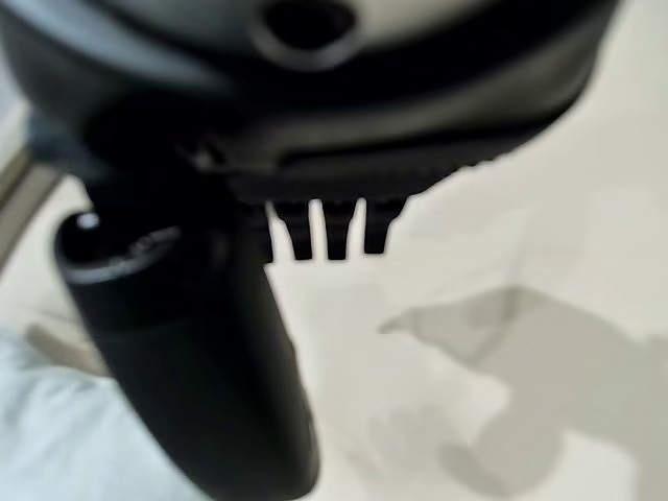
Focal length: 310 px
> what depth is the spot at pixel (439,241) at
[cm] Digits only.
29.2
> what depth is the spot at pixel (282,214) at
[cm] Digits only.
11.6
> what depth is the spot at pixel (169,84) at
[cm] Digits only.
4.2
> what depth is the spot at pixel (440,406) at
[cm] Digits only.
23.7
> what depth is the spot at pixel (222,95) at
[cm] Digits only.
4.3
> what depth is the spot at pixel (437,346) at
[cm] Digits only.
25.6
